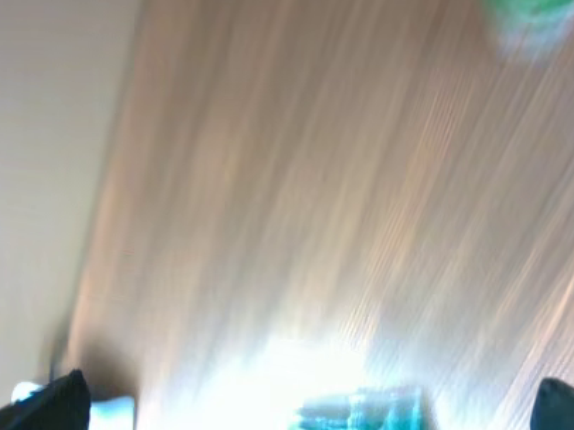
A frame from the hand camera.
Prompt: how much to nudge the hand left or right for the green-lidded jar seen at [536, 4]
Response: 14.0 centimetres to the right.

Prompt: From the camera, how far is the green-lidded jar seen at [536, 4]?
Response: 28.5 centimetres.

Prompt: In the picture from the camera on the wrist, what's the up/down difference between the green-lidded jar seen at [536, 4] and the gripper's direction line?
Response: 8.2 centimetres up.

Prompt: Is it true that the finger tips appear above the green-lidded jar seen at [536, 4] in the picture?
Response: No.

